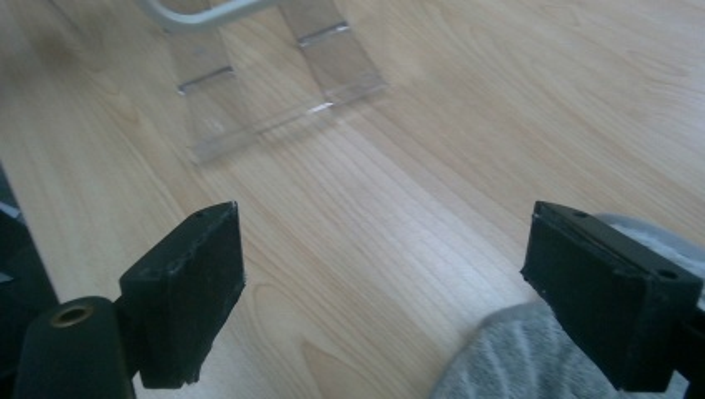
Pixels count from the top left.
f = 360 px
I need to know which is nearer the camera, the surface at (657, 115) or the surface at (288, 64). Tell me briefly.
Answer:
Looks like the surface at (657, 115).
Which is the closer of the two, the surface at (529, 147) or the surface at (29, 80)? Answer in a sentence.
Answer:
The surface at (529, 147) is closer to the camera.
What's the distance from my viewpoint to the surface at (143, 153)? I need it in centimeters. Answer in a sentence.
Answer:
It's roughly 26.0 cm from the lens.
